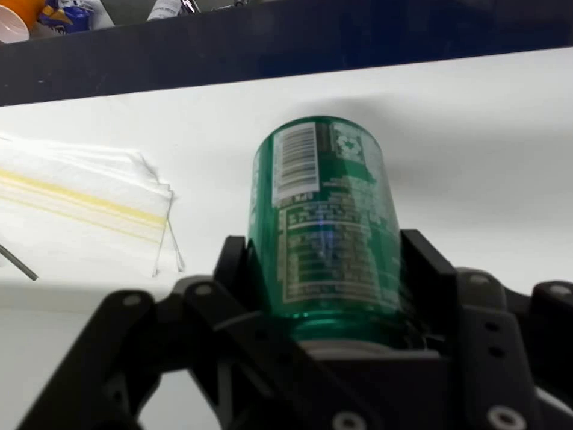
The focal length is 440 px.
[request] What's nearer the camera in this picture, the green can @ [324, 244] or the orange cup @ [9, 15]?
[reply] The green can, I think.
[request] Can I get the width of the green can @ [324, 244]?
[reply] Something like 5.0 cm.
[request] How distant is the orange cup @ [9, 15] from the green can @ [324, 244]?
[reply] I get 97.4 cm.
